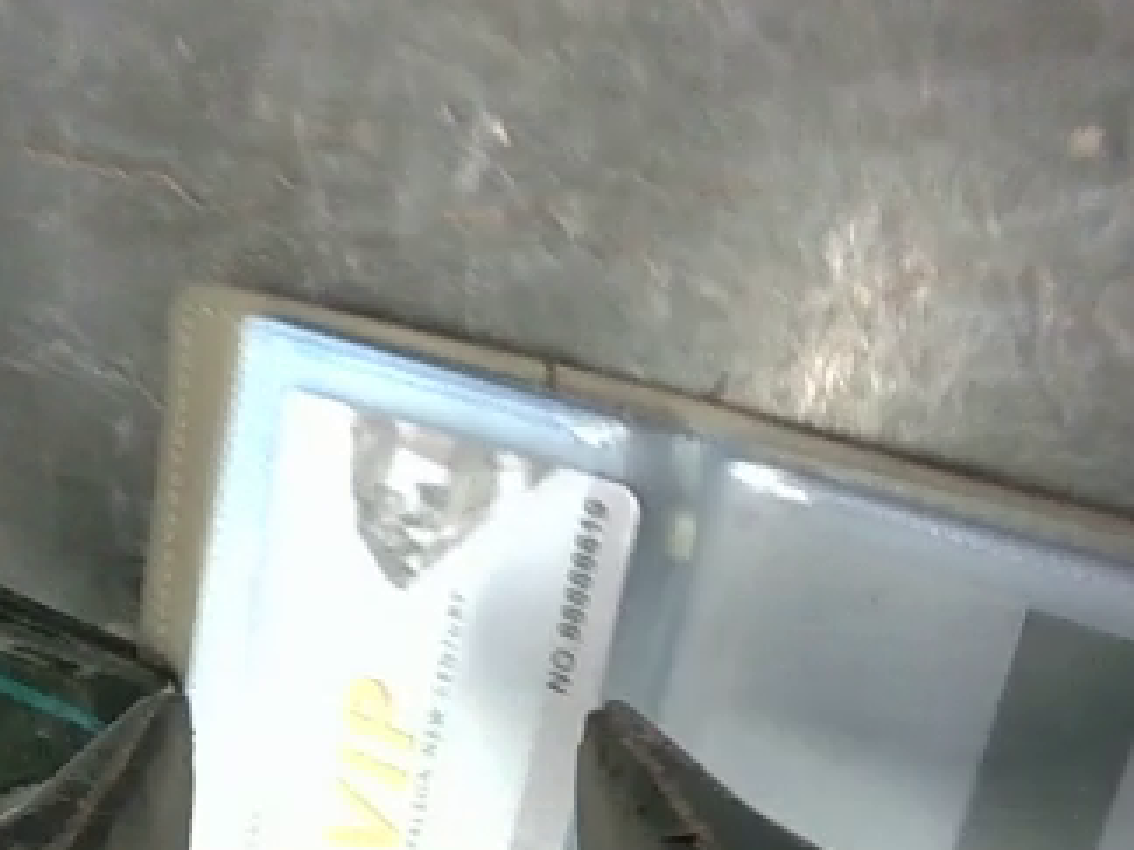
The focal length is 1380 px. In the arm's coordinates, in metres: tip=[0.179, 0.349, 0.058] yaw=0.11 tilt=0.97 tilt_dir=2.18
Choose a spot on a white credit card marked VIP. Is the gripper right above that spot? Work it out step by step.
White credit card marked VIP: pixel (442, 575)
Going straight down, the gripper lands at: (561, 682)
Gap right in the image ≈ -0.018 m
Gap up in the image ≈ 0.013 m
Image right, in the arm's axes = (cos(yaw), sin(yaw)) = (cos(0.11), sin(0.11)) = (0.994, 0.110)
Image up, in the arm's axes = (-sin(yaw), cos(yaw)) = (-0.110, 0.994)
Move = gap right * image right + gap up * image up = -0.018 * (0.994, 0.110) + 0.013 * (-0.110, 0.994) = (-0.019, 0.011) m
New position = tip + move = (0.179, 0.349) + (-0.019, 0.011) = (0.160, 0.360) m
Length of the move = sqrt((-0.019)^2 + 0.011^2) = 0.022 m
Lined up (within 0.02 m)? 0.022 >= 0.02, so no
